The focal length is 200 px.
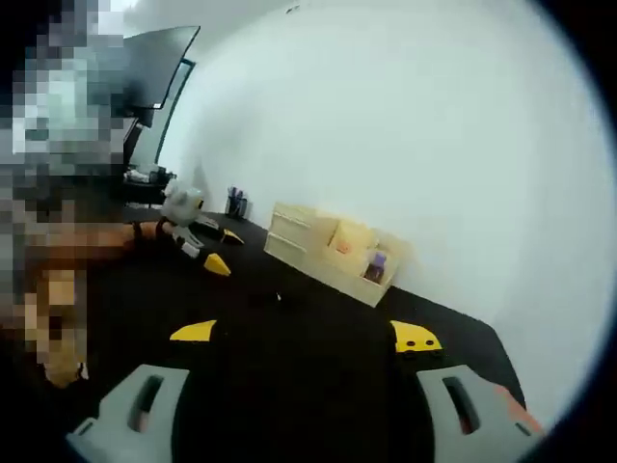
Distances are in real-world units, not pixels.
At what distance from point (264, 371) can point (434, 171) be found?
63.0 centimetres

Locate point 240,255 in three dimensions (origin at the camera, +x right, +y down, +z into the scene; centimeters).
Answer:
(-17.3, 6.5, 51.2)

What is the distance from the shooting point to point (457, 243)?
18.59 inches

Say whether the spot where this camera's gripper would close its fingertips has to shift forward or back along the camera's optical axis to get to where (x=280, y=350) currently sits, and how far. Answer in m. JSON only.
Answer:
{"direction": "forward", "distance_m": 0.099}

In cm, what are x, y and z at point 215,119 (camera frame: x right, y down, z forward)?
(-62.7, -76.5, 115.1)

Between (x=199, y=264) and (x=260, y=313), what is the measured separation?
7.39 inches

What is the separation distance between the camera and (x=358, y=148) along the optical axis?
25.06 inches

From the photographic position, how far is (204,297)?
0.287m

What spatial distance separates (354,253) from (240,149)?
0.808 m

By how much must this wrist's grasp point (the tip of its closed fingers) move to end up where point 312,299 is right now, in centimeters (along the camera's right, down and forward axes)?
(0.1, 8.3, 26.4)

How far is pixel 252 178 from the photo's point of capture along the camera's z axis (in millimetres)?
918

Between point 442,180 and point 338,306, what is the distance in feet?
1.510

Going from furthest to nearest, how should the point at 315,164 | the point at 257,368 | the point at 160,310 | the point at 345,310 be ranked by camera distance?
the point at 315,164, the point at 345,310, the point at 160,310, the point at 257,368

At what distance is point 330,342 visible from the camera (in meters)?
0.266

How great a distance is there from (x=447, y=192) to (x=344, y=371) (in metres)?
0.541

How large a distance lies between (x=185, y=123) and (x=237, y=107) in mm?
893

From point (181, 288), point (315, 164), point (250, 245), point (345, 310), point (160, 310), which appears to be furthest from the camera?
point (315, 164)

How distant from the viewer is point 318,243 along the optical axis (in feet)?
1.802

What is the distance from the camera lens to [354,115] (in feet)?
2.091

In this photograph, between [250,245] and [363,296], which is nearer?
[363,296]

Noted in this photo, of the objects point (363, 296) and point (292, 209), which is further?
point (292, 209)

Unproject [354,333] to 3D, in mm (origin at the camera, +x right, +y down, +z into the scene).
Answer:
(79, 171, 302)

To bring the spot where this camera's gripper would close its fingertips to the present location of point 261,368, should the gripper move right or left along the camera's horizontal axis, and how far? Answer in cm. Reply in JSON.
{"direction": "left", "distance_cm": 6.2}

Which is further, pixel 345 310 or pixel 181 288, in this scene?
pixel 345 310

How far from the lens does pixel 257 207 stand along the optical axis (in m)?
0.898

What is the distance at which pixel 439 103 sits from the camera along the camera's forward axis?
0.467m

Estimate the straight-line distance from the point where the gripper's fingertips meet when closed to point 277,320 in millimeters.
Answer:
193
